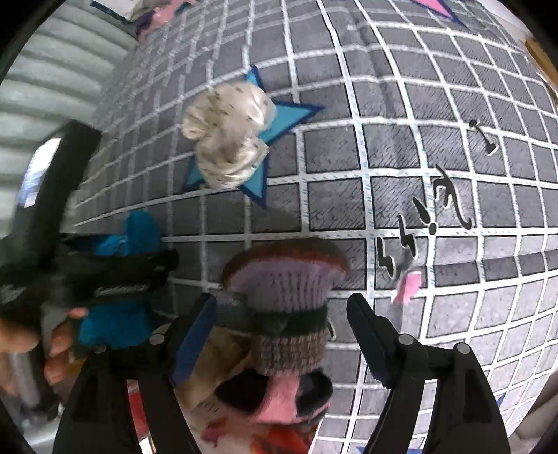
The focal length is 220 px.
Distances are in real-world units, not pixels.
Query: If I drew a straight line from pixel (313, 126) to pixel (253, 395), how long would it be?
Result: 0.179 meters
Query: If I'm looking through this camera, how far away is pixel (448, 250)?
Result: 0.107 meters
Query: If you measured from the camera, would pixel (292, 185) or pixel (136, 280) be closer?
Result: pixel (136, 280)
Query: What depth does the camera see pixel (313, 126) at?
Result: 0.137 meters
Query: Which is further off, pixel (154, 141) or pixel (253, 395)?
Result: pixel (154, 141)
Query: Report the depth value at pixel (442, 205).
Result: 0.108 meters
Query: What's the straight distance from pixel (136, 280) over to pixel (154, 141)?
Result: 0.172 meters
Query: So how far is pixel (448, 250) from pixel (442, 205)?
Result: 0.029 meters
